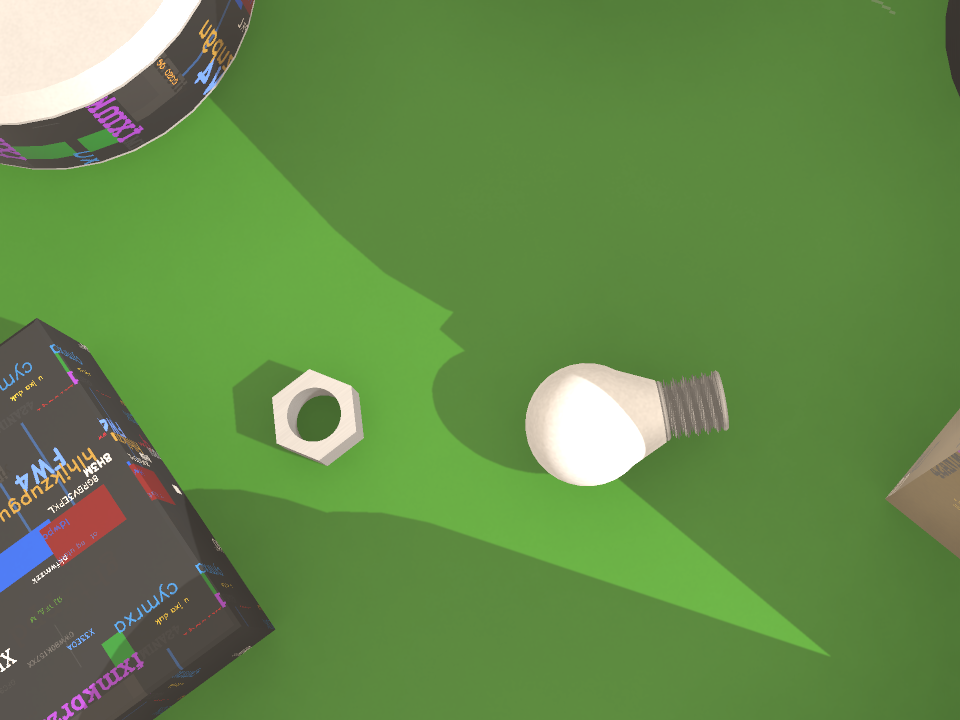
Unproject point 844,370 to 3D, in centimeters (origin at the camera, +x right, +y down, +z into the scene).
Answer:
(7.2, 0.2, 28.7)

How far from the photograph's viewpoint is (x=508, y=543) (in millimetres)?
287

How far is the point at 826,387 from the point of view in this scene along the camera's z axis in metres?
0.287

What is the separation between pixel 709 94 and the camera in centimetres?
30.2

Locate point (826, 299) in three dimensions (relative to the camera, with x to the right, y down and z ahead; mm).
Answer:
(69, -12, 290)

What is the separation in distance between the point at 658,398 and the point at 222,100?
116 mm

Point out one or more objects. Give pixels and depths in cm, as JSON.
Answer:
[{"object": "bulb", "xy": [614, 419], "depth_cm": 26.8}]

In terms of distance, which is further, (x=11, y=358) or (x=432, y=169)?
(x=432, y=169)

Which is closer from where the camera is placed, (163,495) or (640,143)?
(163,495)

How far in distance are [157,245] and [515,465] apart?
8.9 centimetres

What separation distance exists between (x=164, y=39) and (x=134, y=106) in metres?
0.017

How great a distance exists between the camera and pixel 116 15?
0.280 meters

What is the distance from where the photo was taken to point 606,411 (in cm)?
26.7

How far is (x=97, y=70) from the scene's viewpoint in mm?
279

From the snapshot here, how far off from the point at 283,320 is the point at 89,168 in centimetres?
5.5

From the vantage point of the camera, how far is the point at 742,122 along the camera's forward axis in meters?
0.300

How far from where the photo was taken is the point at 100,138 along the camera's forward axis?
0.297 metres
